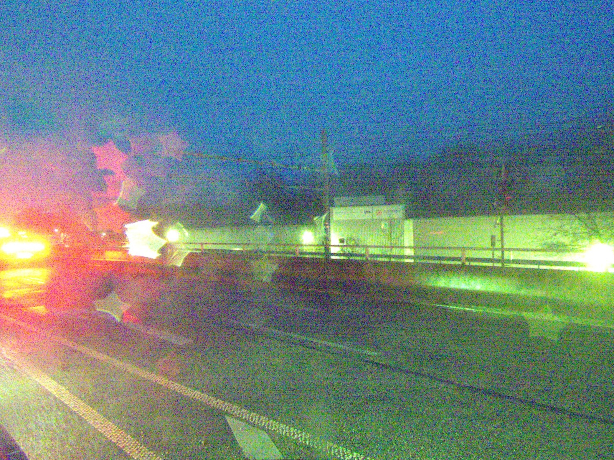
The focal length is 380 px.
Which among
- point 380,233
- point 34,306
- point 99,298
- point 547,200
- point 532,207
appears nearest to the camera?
point 34,306

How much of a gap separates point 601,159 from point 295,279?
2082 cm

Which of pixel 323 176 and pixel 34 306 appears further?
pixel 323 176

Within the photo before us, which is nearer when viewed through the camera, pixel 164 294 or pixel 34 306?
pixel 34 306

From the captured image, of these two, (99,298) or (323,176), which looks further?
(323,176)

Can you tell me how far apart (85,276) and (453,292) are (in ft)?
43.8

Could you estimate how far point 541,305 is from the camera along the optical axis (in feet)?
22.2

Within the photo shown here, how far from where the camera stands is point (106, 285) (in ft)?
37.4

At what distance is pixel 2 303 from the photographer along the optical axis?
8.35 meters

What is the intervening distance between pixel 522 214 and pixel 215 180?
35.4 meters

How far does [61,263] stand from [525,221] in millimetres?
43199

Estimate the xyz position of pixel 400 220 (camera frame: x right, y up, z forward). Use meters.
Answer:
(12.12, 1.18, 50.55)

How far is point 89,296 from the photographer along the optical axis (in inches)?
369

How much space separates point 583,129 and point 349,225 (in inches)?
1142

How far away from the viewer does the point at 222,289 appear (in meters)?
10.2

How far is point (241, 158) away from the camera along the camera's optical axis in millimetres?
23308

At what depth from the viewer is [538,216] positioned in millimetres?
42446

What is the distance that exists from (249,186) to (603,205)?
22.2 m

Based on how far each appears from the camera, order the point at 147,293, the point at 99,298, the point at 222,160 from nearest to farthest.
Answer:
the point at 99,298 → the point at 147,293 → the point at 222,160

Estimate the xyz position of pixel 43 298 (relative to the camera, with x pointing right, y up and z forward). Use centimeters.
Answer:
(-635, -161, 890)

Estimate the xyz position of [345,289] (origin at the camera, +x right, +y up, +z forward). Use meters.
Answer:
(0.91, -1.38, 9.21)

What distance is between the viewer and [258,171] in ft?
79.8

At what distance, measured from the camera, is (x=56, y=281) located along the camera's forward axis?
12.8 metres
